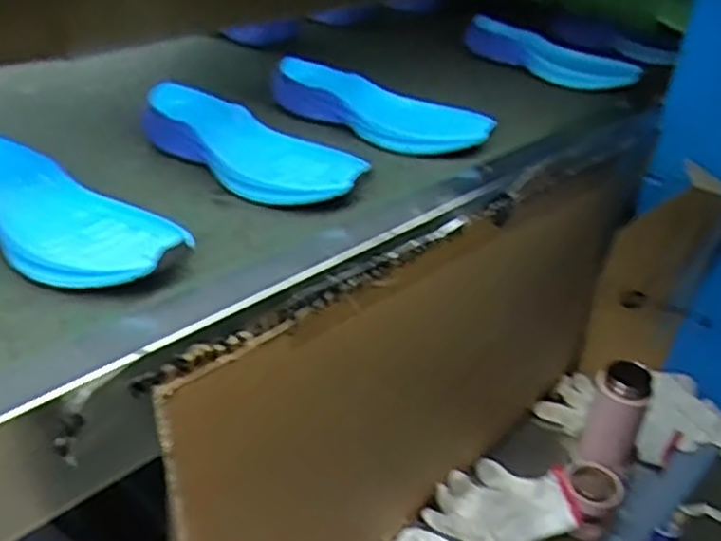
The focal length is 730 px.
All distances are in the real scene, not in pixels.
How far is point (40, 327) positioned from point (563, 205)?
590 mm

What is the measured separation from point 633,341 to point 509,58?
1.530 feet

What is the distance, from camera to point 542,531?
0.84 metres

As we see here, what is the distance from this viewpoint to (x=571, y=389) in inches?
43.86

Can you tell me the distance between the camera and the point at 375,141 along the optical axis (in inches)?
31.28

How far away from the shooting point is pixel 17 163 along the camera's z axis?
24.37 inches

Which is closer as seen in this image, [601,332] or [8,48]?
[8,48]

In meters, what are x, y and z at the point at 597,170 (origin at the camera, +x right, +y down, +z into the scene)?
(0.281, -0.119, 0.865)

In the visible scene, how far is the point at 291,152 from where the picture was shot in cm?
70.7

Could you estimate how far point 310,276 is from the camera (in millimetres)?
559

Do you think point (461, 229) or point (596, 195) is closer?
point (461, 229)

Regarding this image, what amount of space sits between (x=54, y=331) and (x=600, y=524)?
0.68 m

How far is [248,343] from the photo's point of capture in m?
0.53

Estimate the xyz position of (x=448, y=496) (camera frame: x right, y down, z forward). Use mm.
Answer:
(108, 277, 892)

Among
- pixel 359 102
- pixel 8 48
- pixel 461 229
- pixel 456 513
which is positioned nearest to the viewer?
pixel 8 48

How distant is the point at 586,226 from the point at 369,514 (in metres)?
0.45

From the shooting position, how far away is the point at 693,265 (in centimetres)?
105.1

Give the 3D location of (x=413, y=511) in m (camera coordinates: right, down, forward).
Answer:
(0.064, 0.290, 0.879)

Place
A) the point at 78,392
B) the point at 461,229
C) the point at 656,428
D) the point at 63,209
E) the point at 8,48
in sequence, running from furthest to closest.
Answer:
1. the point at 656,428
2. the point at 461,229
3. the point at 63,209
4. the point at 78,392
5. the point at 8,48

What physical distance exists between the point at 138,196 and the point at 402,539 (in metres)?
0.49

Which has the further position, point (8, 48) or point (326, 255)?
point (326, 255)

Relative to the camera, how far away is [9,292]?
0.51 meters

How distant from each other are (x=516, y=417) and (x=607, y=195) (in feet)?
1.15
